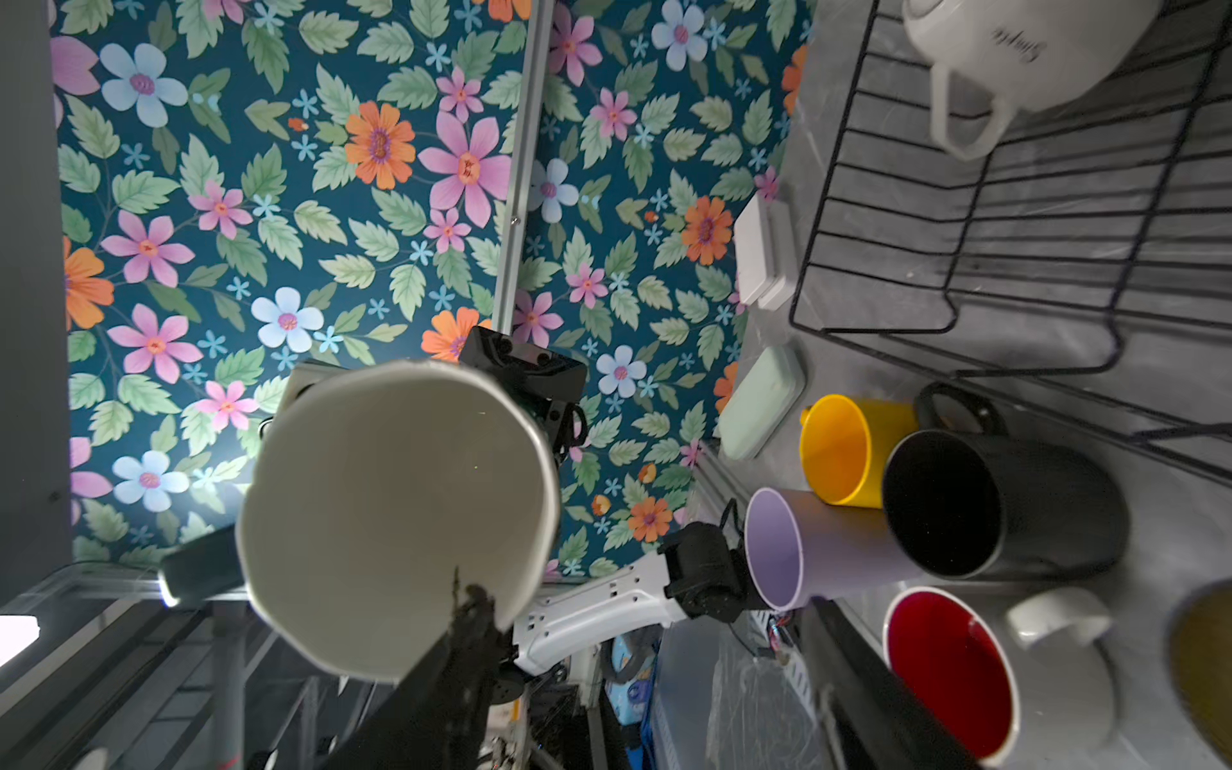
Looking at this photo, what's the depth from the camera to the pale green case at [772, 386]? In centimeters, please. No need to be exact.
54
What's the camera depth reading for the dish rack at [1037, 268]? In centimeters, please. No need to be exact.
30
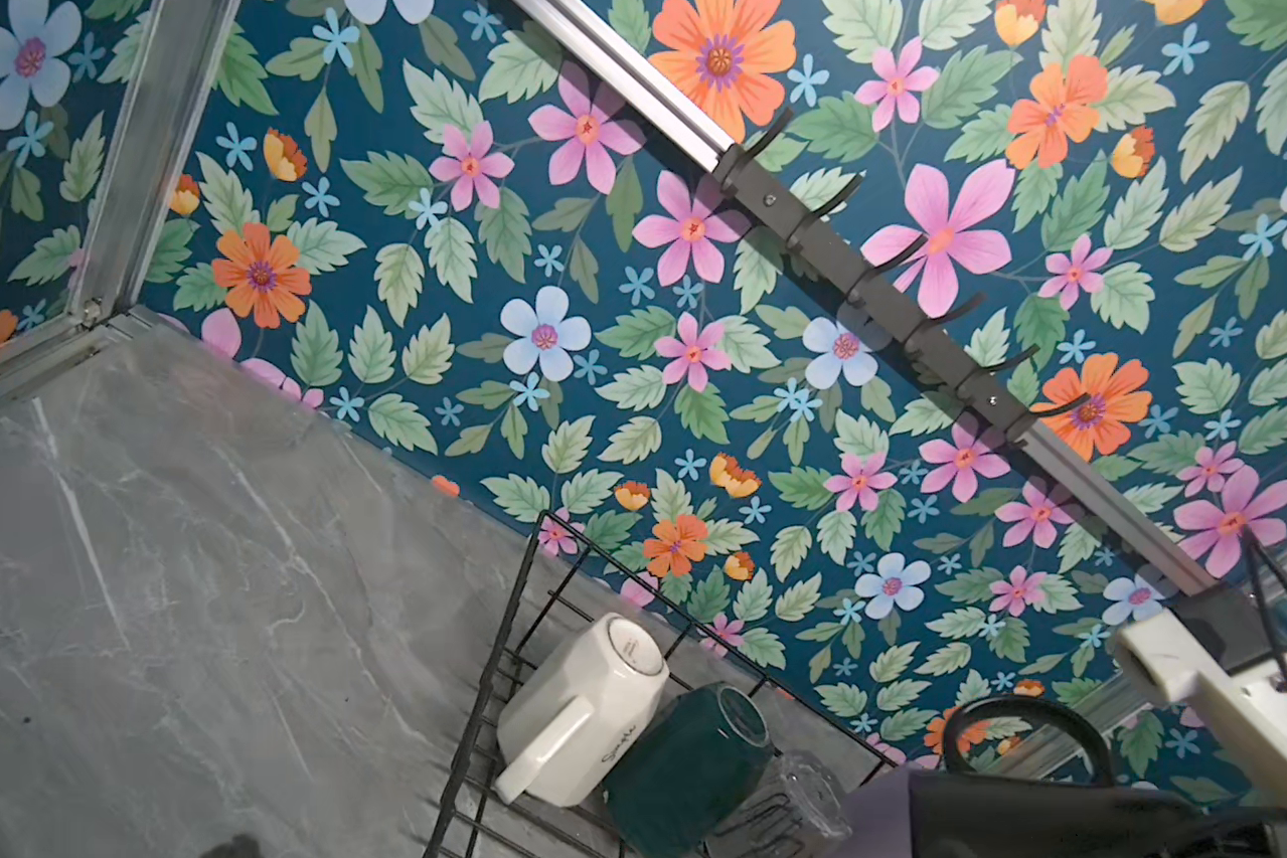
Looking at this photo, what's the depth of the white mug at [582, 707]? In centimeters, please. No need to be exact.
42
